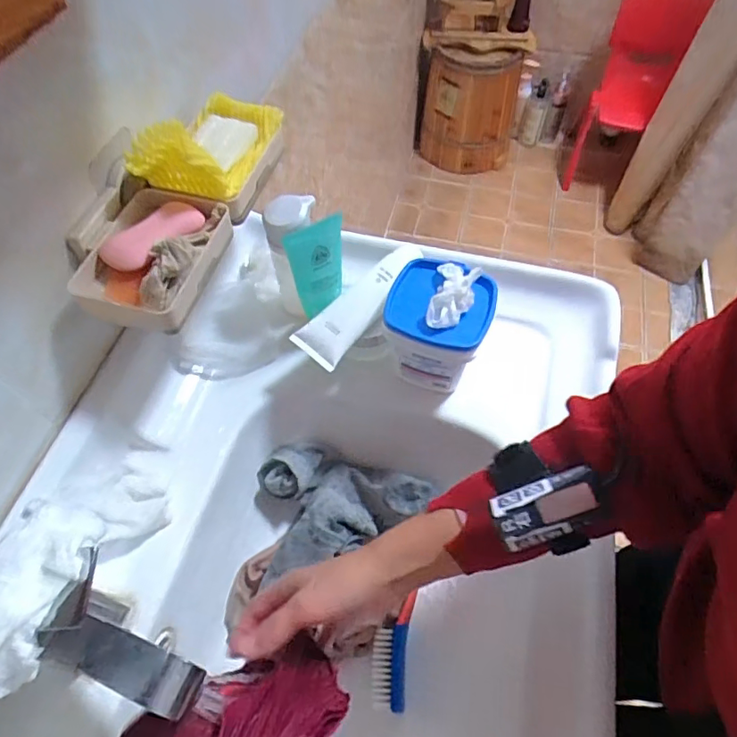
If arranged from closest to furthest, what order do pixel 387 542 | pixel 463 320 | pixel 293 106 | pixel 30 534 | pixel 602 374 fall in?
pixel 30 534 < pixel 387 542 < pixel 463 320 < pixel 602 374 < pixel 293 106

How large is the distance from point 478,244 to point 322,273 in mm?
1144

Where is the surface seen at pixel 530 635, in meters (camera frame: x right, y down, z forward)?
(0.146, 0.241, 0.475)

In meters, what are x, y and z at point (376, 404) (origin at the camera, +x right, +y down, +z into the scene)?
(0.008, 0.037, 0.540)

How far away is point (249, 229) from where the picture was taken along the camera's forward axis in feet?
1.935

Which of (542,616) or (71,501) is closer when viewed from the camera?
(71,501)

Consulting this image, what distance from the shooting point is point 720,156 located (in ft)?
3.936

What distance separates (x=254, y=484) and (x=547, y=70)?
1.206m

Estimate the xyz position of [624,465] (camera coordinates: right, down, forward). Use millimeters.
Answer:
(160, 61, 329)

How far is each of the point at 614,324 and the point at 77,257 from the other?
1.595 ft

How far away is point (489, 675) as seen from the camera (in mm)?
471

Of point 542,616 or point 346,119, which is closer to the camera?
point 542,616

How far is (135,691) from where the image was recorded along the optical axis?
0.298 meters

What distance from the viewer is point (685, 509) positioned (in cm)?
32.8

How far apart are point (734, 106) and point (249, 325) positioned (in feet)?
4.011

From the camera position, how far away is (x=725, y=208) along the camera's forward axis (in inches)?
51.28

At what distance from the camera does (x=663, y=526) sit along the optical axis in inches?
13.25

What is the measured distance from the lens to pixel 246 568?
521mm

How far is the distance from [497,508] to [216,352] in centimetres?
32.8

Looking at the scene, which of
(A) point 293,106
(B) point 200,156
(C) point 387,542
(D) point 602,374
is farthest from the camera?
(A) point 293,106

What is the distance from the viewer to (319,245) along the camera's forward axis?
463mm

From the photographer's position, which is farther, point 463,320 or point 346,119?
point 346,119

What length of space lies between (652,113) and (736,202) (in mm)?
328
